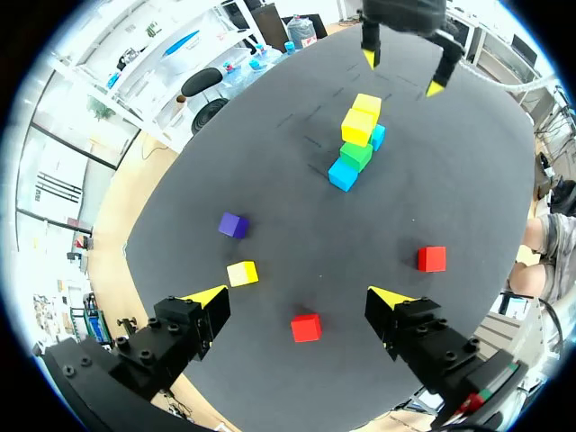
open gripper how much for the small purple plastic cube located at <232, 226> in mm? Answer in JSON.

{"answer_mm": 43}

